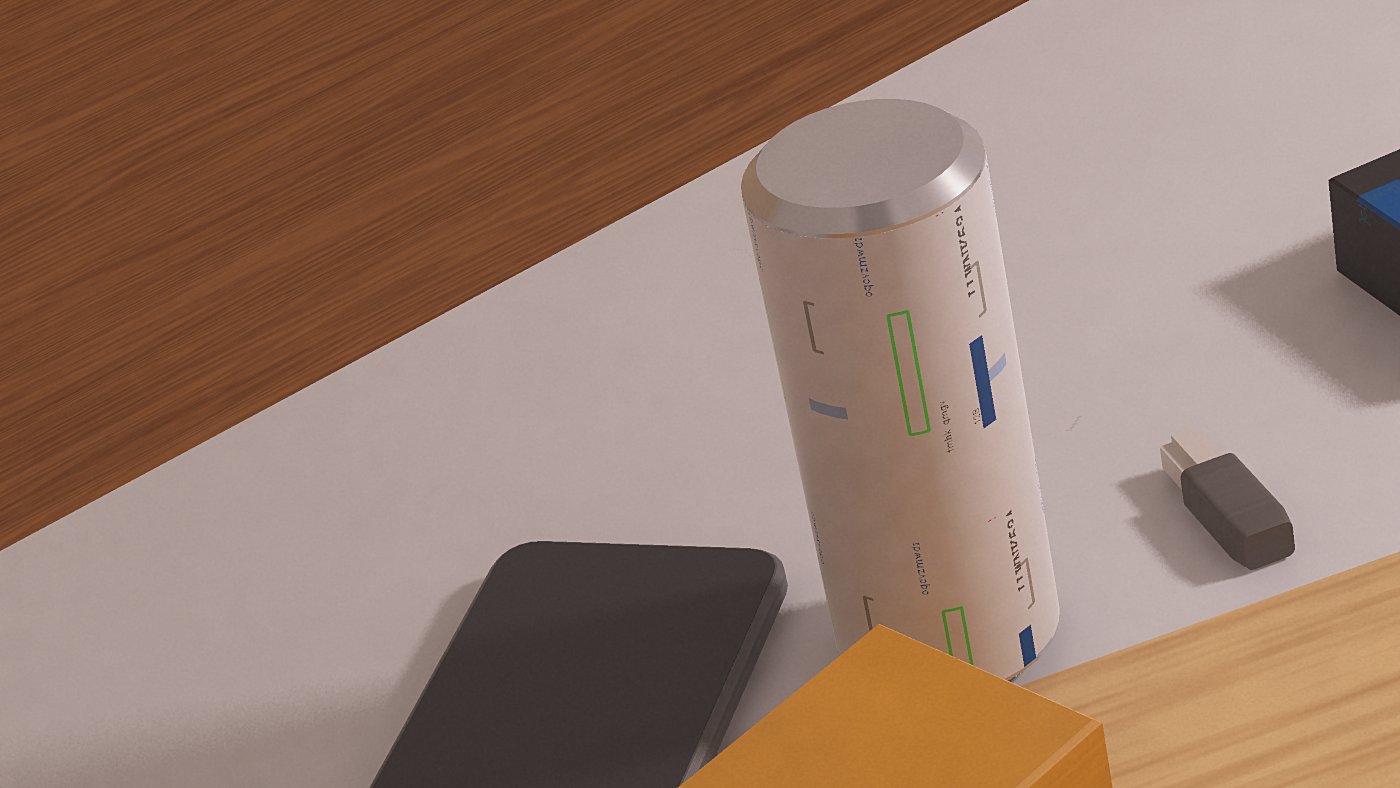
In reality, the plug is 1.7 cm wide.
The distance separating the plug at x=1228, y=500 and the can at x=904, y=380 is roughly 11.7 cm.
